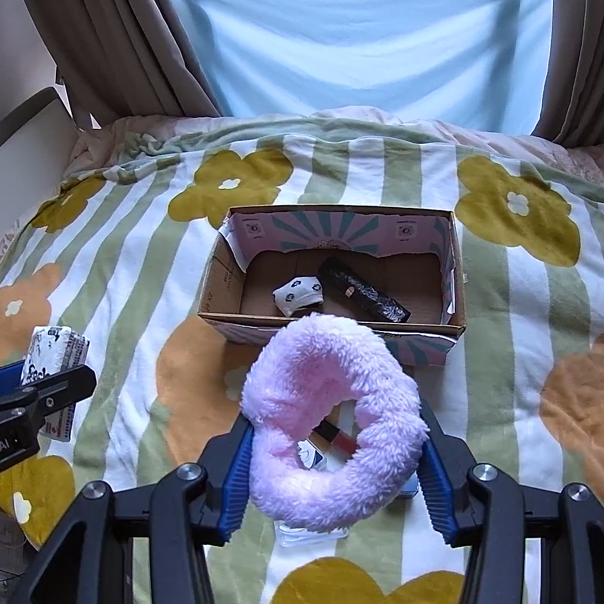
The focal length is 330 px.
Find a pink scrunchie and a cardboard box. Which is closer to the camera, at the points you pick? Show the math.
Pink scrunchie: pixel (322, 362), depth ≈ 10.9 cm
Cardboard box: pixel (404, 249), depth ≈ 46.9 cm
Comparison: 10.9 < 46.9
Answer: pink scrunchie
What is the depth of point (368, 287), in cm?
43.8
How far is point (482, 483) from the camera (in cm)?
7.1
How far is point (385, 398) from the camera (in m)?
0.100
